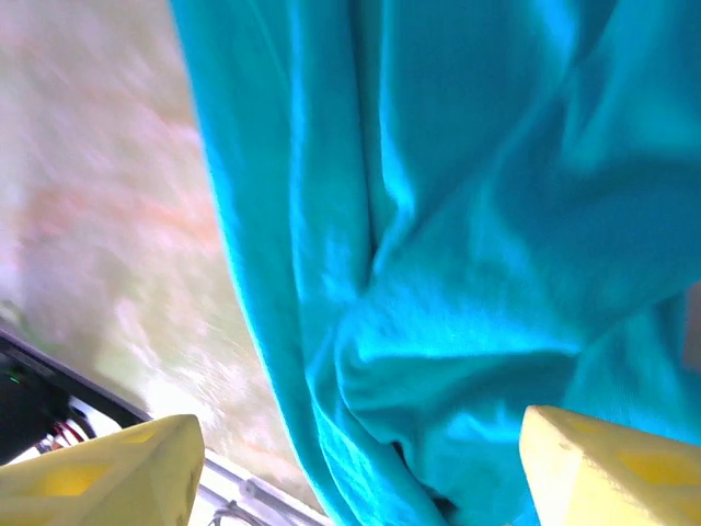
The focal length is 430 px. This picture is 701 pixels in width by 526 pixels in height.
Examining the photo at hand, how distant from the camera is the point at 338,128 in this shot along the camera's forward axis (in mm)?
148

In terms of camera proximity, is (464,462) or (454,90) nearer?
(454,90)

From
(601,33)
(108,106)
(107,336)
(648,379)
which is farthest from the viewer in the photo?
(107,336)

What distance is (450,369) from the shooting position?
5.98 inches

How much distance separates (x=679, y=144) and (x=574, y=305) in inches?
2.02

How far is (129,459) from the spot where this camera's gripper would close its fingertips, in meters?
0.045

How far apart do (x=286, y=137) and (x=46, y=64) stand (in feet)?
0.450

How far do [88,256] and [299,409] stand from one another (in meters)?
0.154

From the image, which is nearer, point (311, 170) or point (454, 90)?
point (454, 90)

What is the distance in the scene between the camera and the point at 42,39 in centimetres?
19.6

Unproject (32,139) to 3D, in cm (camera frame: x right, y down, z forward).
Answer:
(-17.2, -6.6, 22.6)

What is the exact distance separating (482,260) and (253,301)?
3.84 inches

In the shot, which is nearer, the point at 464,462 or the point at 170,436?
the point at 170,436

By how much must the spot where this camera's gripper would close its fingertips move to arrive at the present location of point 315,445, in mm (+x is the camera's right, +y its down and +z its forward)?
(-19, 47, 104)

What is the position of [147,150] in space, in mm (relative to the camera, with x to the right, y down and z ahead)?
(-95, -52, 194)

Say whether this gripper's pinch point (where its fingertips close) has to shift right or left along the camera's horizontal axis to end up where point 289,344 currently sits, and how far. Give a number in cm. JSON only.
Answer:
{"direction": "left", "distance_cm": 2.9}

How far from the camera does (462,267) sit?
0.136 meters

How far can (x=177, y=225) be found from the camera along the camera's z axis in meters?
0.203

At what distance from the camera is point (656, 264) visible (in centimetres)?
12.3

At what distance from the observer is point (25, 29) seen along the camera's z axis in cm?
19.9

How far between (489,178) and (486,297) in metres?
0.038

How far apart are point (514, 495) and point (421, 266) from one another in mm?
105

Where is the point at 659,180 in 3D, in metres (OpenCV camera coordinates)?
(0.084, -0.023, 0.116)

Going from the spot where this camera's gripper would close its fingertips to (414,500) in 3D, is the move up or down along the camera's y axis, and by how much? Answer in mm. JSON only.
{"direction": "down", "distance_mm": 63}

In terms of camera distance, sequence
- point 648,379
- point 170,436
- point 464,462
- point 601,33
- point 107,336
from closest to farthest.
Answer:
1. point 170,436
2. point 601,33
3. point 648,379
4. point 464,462
5. point 107,336

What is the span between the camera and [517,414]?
0.146m

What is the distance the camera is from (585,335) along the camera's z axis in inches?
5.18
